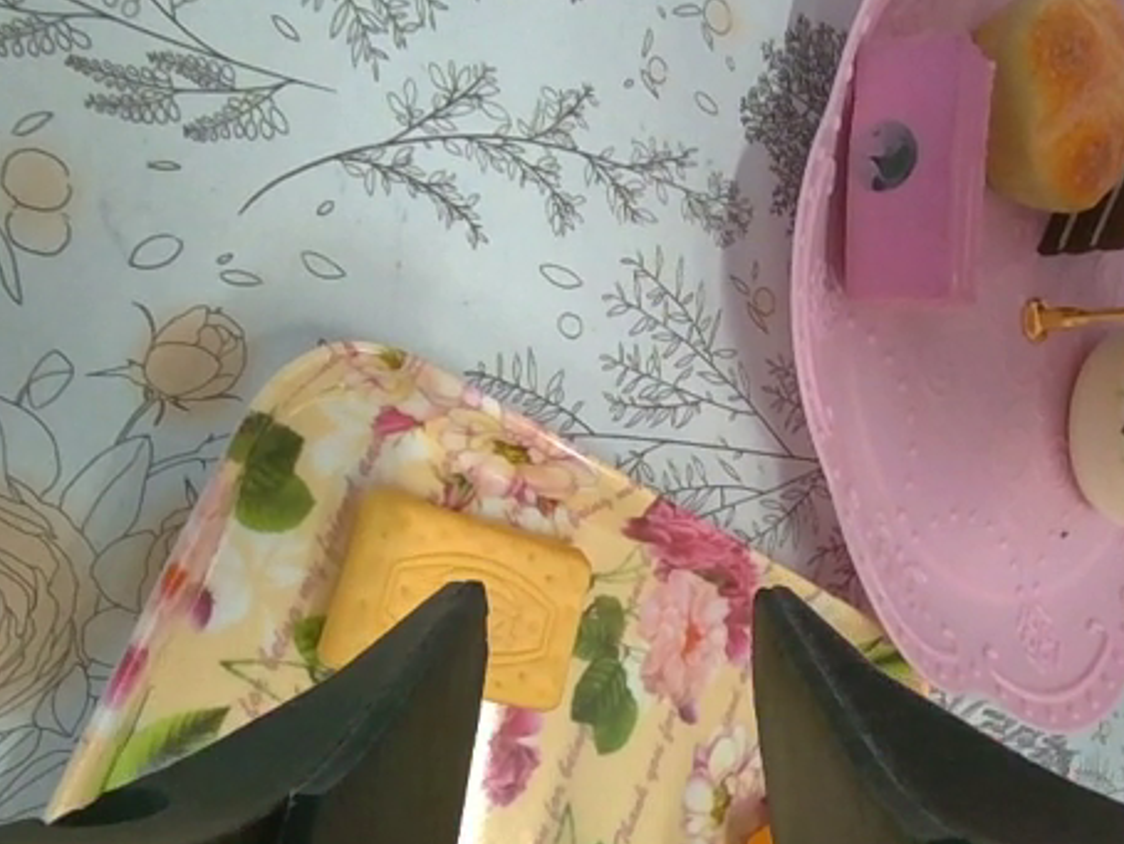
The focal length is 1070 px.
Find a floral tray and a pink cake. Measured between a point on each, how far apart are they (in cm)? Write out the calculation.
Floral tray: at (612, 813), depth ≈ 25.2 cm
Pink cake: at (919, 100), depth ≈ 26.2 cm
Difference across the image ≈ 18.9 cm
Depth difference = 26.2 − 25.2 = 1.0 cm
Total distance = √(difference across the image² + depth difference²) = √(18.9² + 1.0²) = 18.9 cm
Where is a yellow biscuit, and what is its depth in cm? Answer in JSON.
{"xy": [424, 548], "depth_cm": 21.0}
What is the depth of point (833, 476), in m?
0.274
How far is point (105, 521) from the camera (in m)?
0.186
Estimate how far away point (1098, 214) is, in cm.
33.9
